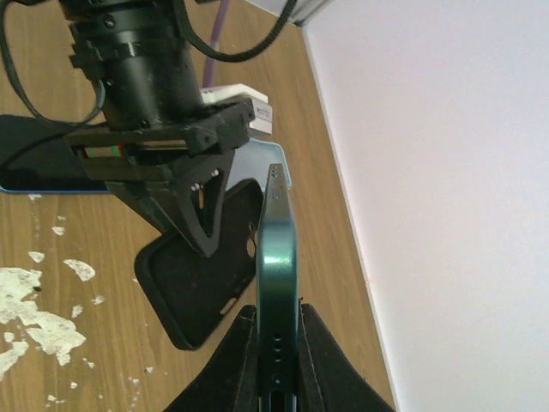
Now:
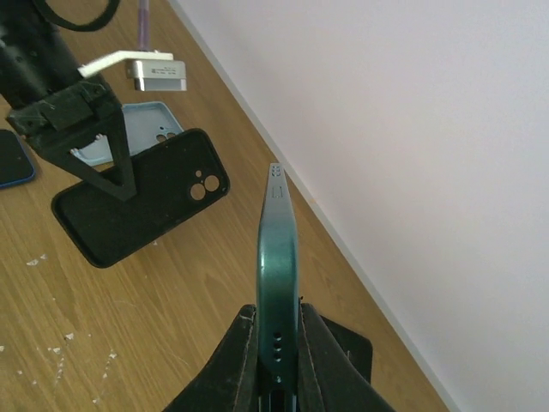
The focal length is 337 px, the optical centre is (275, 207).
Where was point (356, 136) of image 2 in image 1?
[443, 251]
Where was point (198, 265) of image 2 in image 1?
hidden
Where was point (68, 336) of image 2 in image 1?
[148, 368]
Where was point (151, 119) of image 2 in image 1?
[266, 159]
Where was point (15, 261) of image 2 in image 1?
[123, 273]
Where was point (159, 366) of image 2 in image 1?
out of view
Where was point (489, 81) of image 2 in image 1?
out of view
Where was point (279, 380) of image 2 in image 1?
moved
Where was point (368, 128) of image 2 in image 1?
[460, 250]
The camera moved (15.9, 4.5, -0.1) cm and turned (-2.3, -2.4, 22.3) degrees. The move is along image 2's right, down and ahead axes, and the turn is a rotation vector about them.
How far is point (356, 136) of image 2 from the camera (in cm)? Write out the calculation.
Match in image 1: (443, 251)
Lens distortion: small
Corrected for the turn = (443, 251) rotated by (2.3, 2.4, -22.3) degrees = (462, 167)
Parallax in x = 462 - 356 = 106 px
Pixels from centre = 462 - 275 = 187 px
Depth = (focal length * move right - pixels from centre * move ahead) / parallax = (337 * 15.9 - 187 * (-0.1)) / 106 = (5358.3 - (-18.7)) / 106 = 5377 / 106 = 50.7 cm
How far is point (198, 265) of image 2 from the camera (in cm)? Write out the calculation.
Match in image 1: hidden, so can't triangulate
Depth by eye: about 42.5 cm
